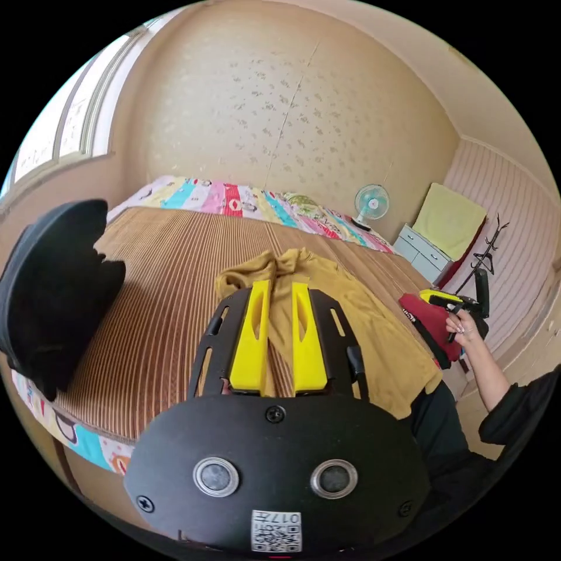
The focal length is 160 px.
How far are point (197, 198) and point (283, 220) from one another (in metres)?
0.542

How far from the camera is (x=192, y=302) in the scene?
0.336 metres

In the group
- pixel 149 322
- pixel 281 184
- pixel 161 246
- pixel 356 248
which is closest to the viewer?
pixel 149 322

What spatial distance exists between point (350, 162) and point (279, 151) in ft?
2.483

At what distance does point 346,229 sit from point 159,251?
1.317 meters

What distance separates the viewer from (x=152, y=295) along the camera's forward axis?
30.4 centimetres

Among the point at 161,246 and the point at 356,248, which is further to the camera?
the point at 356,248

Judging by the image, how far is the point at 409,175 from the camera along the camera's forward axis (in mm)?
1495

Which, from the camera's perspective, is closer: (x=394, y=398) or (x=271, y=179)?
(x=394, y=398)

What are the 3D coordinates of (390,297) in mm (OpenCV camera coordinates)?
(490, 49, 662)

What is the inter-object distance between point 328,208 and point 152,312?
71.19 inches

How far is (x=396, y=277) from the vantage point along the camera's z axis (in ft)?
2.885

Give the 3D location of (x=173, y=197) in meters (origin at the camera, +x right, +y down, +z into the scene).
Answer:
(-0.642, -0.522, 0.755)

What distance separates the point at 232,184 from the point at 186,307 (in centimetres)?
131.8

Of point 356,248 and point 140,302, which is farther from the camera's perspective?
point 356,248

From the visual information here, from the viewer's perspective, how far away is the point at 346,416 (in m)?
0.044

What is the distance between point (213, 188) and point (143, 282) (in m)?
1.057

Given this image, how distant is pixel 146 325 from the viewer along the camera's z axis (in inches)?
9.89

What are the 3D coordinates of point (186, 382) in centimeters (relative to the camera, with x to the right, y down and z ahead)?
(-16.0, 15.8, 21.6)

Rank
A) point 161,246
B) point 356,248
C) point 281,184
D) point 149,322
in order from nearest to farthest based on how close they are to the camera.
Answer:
point 149,322, point 161,246, point 356,248, point 281,184

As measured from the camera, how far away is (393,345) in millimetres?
417

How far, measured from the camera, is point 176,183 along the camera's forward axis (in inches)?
37.79

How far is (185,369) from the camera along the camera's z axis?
23.4cm
